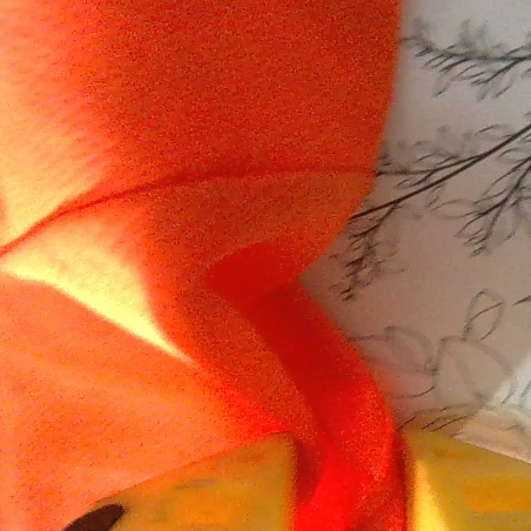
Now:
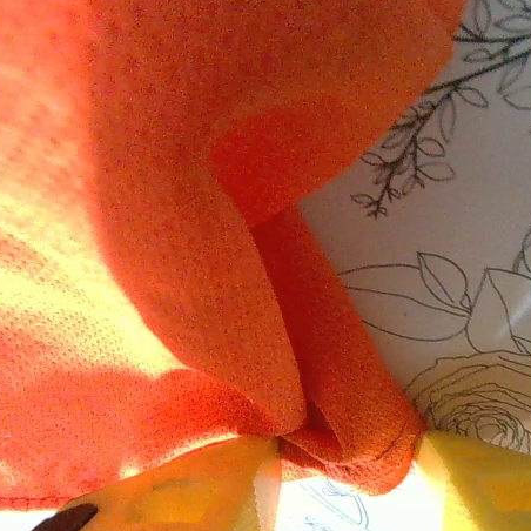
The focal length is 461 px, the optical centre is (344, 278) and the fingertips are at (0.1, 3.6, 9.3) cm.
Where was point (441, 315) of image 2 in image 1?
[412, 376]
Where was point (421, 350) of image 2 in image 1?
[401, 404]
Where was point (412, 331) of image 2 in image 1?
[391, 389]
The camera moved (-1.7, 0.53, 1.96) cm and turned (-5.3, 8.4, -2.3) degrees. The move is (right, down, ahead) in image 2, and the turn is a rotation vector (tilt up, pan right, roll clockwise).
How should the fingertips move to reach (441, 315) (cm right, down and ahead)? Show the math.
Same point in image 1: (412, 376)
Lens distortion: small
With the camera's turn undone = (412, 376) rotated by (5.3, -8.4, 2.3) degrees = (340, 333)
Parallax in x = 340 − 441 = -101 px
Pixels from centre = 340 − 344 = -4 px
Depth = (focal length × move right − pixels from centre × move ahead) ÷ parallax = (461 × (-1.7) − (-4) × 1.96) ÷ (-101) = (-783.7 − (-7.84)) ÷ (-101) = -775.86 ÷ (-101) = 7.7 cm
Right of the camera = (x − centre x) × depth ÷ focal length = (441 − 344) × 7.7 ÷ 461 = 1.6 cm
Down from the camera = (y − centre y) × depth ÷ focal length = (315 − 278) × 7.7 ÷ 461 = 0.6 cm
From the fingertips = (right, down, depth) − fingertips = (1.6, 0.6, 7.7) − (0.1, 3.6, 9.3) = (1.5, -3.0, -1.6) cm
If I closed now, would that point be between the fingertips? no
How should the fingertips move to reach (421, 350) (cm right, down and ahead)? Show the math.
Same point in image 1: (401, 404)
Lens distortion: small
With the camera's turn undone = (401, 404) rotated by (5.3, -8.4, 2.3) degrees = (329, 359)
Parallax in x = 329 − 421 = -92 px
Pixels from centre = 329 − 344 = -15 px
Depth = (focal length × move right − pixels from centre × move ahead) ÷ parallax = (461 × (-1.7) − (-15) × 1.96) ÷ (-92) = (-783.7 − (-29.4)) ÷ (-92) = -754.3 ÷ (-92) = 8.2 cm
Right of the camera = (x − centre x) × depth ÷ focal length = (421 − 344) × 8.2 ÷ 461 = 1.4 cm
Down from the camera = (y − centre y) × depth ÷ focal length = (350 − 278) × 8.2 ÷ 461 = 1.3 cm
From the fingertips = (right, down, depth) − fingertips = (1.4, 1.3, 8.2) − (0.1, 3.6, 9.3) = (1.3, -2.3, -1.1) cm
If I closed now, would that point be between the fingertips? no
